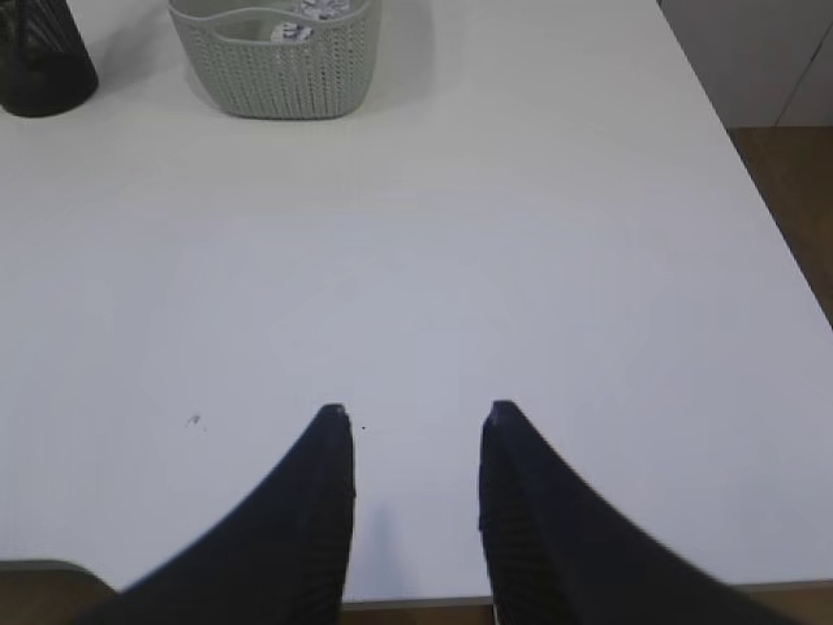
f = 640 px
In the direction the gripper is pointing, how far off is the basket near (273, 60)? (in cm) 39.2 cm more.
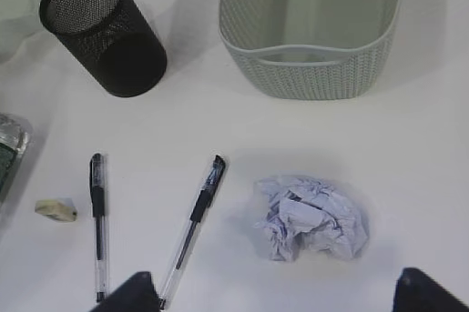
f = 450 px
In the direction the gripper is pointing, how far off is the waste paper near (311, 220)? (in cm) 21.1 cm more.
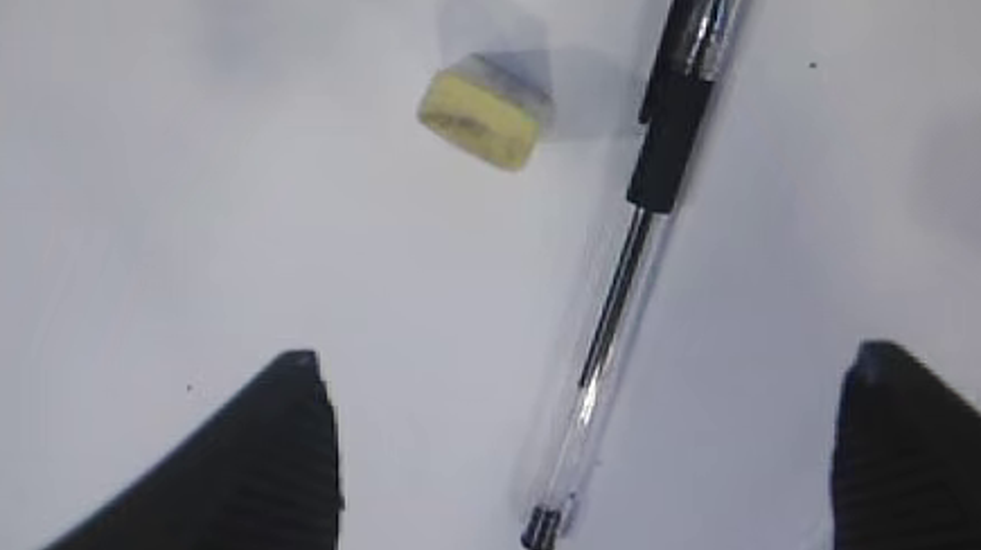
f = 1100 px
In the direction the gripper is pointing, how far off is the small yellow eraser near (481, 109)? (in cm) 9.2 cm more.
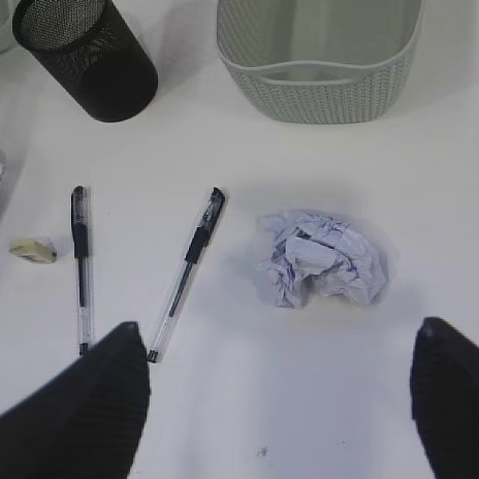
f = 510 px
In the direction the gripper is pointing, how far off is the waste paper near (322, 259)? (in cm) 21.2 cm more.
